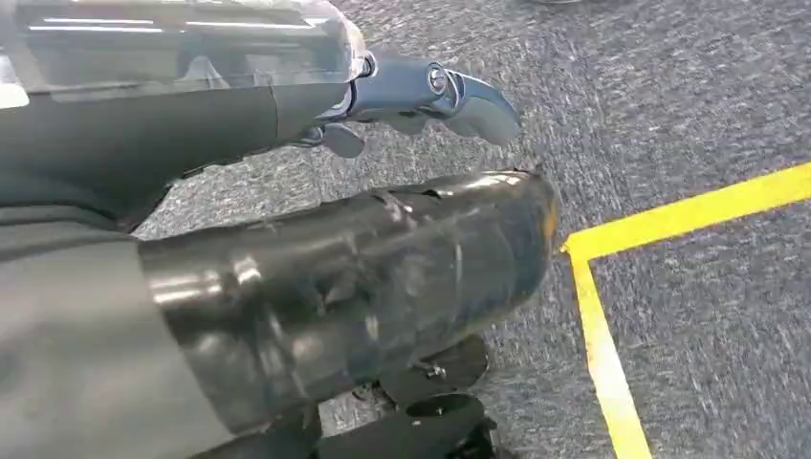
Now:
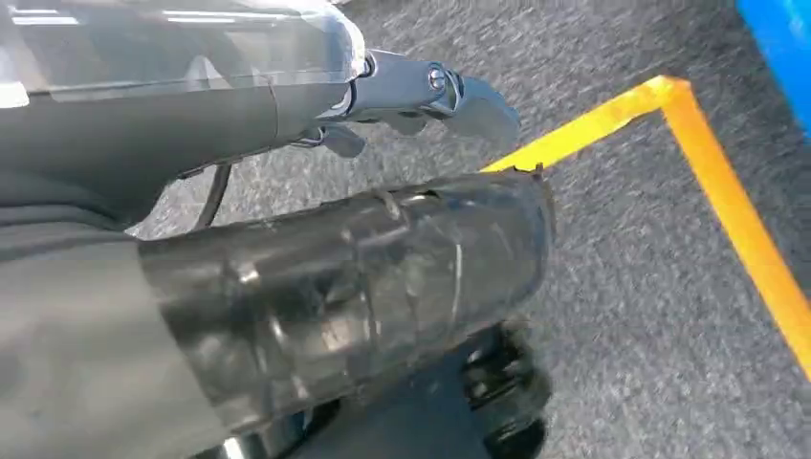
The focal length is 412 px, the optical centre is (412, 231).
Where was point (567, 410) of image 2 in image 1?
out of view
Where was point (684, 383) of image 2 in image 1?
out of view
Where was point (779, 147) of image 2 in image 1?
out of view
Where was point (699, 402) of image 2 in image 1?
out of view
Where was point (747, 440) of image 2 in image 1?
out of view
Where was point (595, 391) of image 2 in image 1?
out of view
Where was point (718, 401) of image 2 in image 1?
out of view
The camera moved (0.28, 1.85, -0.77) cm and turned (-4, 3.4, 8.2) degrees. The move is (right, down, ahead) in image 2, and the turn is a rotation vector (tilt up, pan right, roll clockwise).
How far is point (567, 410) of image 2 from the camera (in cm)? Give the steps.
Match in image 1: out of view, so can't triangulate
Depth ≈ 26.3 cm
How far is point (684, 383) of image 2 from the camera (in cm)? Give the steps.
Match in image 1: out of view, so can't triangulate
Depth ≈ 24.7 cm
